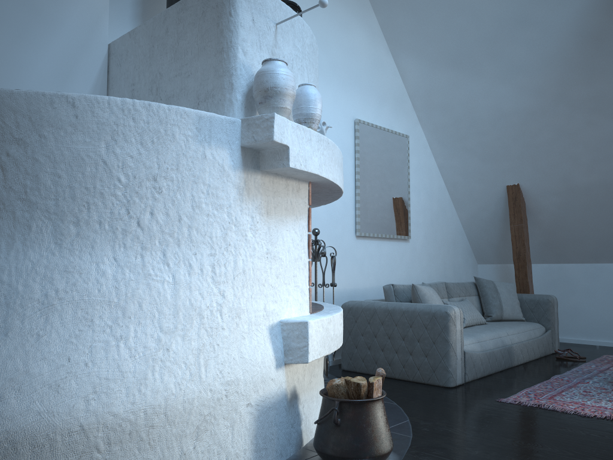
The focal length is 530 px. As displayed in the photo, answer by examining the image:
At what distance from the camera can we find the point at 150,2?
12.3 ft

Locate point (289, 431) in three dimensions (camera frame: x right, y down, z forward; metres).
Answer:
(-0.08, 0.98, 2.57)

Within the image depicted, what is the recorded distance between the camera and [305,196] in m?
2.84

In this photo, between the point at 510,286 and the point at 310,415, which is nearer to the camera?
the point at 310,415

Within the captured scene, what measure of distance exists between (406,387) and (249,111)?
2.52 metres

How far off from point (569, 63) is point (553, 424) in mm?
3492

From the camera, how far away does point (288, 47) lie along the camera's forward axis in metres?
2.82

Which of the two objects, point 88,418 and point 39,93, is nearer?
point 88,418

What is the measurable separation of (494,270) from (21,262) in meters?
6.25

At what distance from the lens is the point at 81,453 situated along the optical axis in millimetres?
1739

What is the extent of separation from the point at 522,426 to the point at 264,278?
1763mm

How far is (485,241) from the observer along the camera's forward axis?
6916 mm

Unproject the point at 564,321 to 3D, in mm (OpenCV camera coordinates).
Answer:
(3129, 1108, 6445)

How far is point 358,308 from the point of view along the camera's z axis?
4.60 m

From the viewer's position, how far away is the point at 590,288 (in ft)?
20.6

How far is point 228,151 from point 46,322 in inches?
40.7

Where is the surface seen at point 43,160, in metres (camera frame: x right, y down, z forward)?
(-1.01, -0.26, 2.03)

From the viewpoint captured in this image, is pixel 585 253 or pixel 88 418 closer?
pixel 88 418

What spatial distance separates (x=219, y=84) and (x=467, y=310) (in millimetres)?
3537

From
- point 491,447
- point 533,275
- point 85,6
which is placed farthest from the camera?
point 533,275

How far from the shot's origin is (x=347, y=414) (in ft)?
7.94

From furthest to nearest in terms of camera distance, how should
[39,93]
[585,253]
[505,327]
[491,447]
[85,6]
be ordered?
[585,253] > [505,327] > [85,6] > [491,447] > [39,93]

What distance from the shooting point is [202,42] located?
2.63m
